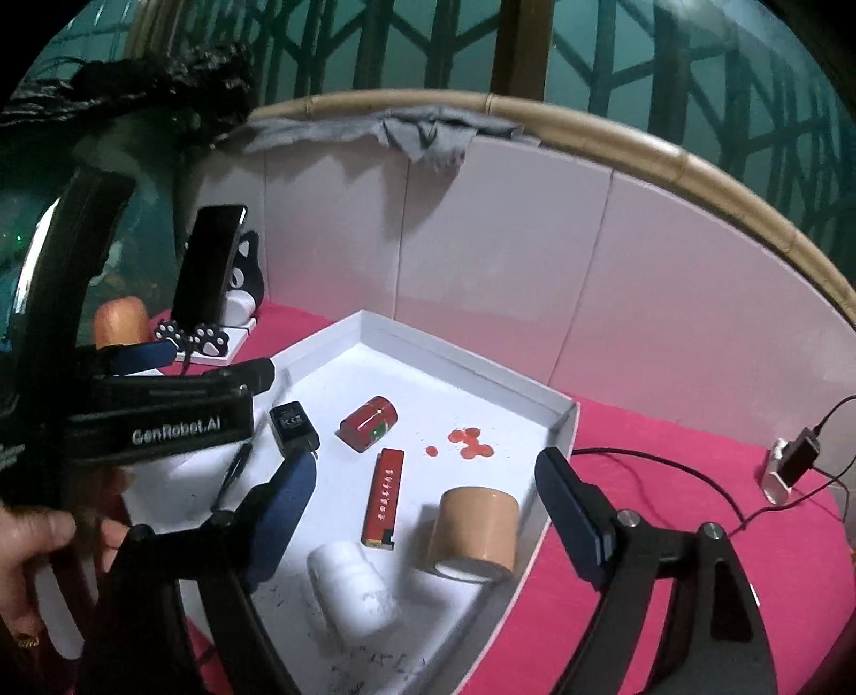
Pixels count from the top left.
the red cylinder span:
0.049 m
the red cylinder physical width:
0.030 m
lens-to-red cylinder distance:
0.246 m
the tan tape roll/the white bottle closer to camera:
the white bottle
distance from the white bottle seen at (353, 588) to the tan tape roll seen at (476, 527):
0.074 m
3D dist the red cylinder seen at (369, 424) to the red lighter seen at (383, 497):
0.060 m
